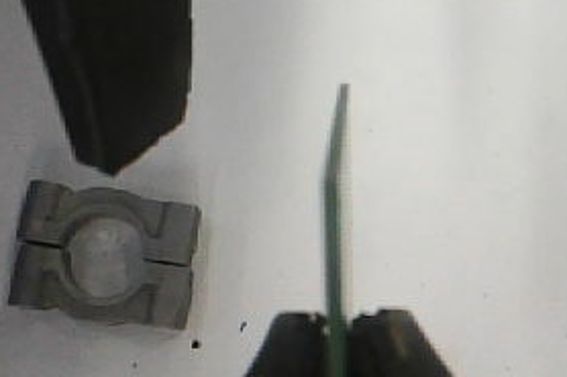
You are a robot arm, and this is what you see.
In reality, the grey clamp block at pixel (107, 253) is 5.0 cm wide.
From the look of it, the grey clamp block at pixel (107, 253) is 30.6 cm from the camera.
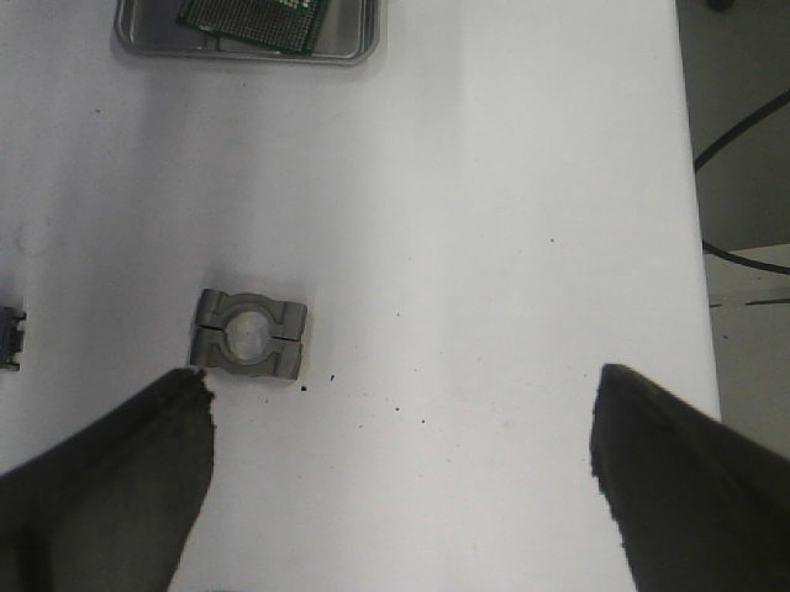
From the look of it, the grey clamp block at pixel (278, 360) is 29.5 cm from the camera.
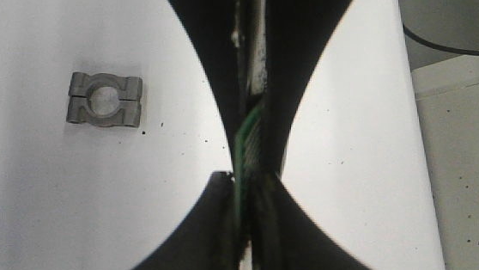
From the look of it, the grey clamp block is 31.1 cm from the camera.
